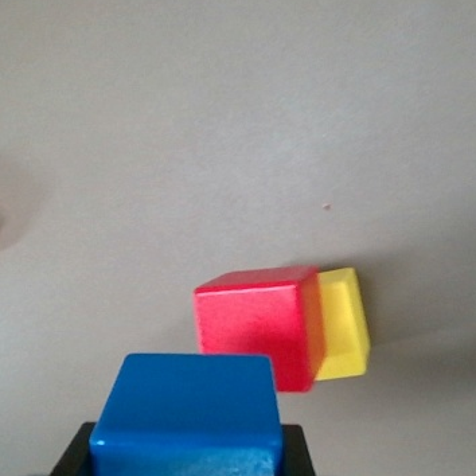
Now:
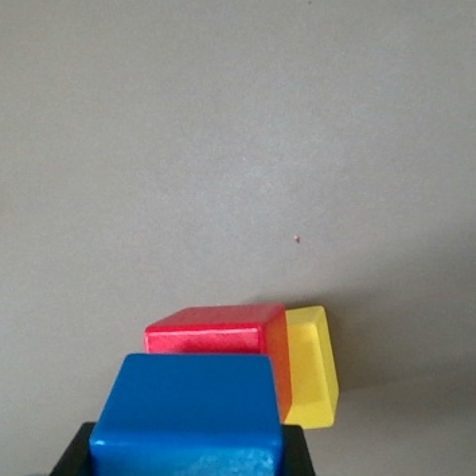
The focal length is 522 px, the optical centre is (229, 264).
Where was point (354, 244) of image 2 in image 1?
[380, 208]
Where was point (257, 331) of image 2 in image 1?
[294, 288]
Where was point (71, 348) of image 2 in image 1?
[123, 315]
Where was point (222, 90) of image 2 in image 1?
[252, 70]
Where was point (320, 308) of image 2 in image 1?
[350, 269]
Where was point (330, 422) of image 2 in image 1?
[361, 372]
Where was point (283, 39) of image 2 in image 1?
[307, 19]
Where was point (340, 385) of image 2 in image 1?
[371, 338]
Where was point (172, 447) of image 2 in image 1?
moved
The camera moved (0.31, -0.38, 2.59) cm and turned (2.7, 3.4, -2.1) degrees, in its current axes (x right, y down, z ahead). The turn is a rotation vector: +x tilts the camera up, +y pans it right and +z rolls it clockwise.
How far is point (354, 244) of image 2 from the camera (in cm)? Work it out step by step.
Same point in image 1: (380, 208)
Lens distortion: small
Corrected for the turn = (380, 208) rotated by (-2.7, -3.4, 2.1) degrees = (348, 238)
Disparity in x = 348 - 354 = -6 px, too small to triangulate
Estimated depth: about 27.8 cm
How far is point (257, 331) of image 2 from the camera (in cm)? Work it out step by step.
Same point in image 1: (294, 288)
Lens distortion: small
Corrected for the turn = (294, 288) rotated by (-2.7, -3.4, 2.1) degrees = (262, 314)
Disparity in y = 314 - 331 = -17 px
Pixels from centre = 314 - 264 = 50 px
Depth = (focal length * move down - pixels from centre * move ahead) / disparity = (522 * (-0.38) - 50 * 2.59) / (-17) = (-198.36 - 129.5) / (-17) = -327.86 / (-17) = 19.3 cm
